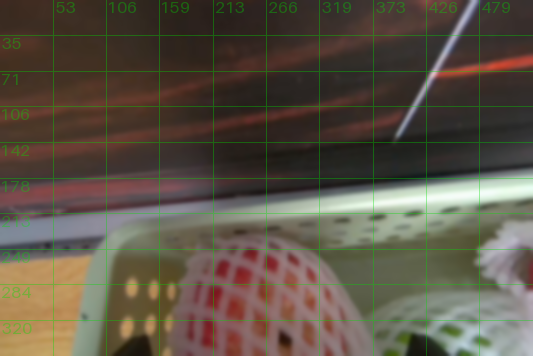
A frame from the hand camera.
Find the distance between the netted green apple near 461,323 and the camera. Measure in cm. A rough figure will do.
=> 11 centimetres
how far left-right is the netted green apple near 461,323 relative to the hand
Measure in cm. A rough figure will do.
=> 8 centimetres right
